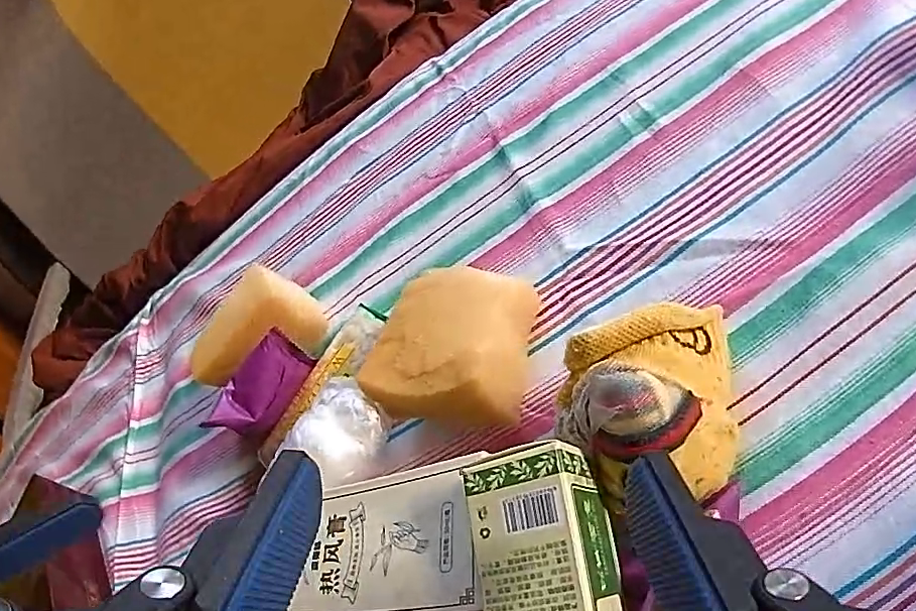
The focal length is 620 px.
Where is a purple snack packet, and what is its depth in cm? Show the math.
Position in the image: (270, 375)
Opposite edges: (233, 373), (284, 410)
Size in the image = sqrt((284 - 233)^2 + (410 - 373)^2) = 63 px
Physical size: about 3.2 cm
Depth = focal length * physical size / size in the image = 620 * 3.2 / 63 = 31.5 cm
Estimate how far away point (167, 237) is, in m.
0.532
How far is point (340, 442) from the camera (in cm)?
24.6
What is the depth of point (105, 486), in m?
0.415
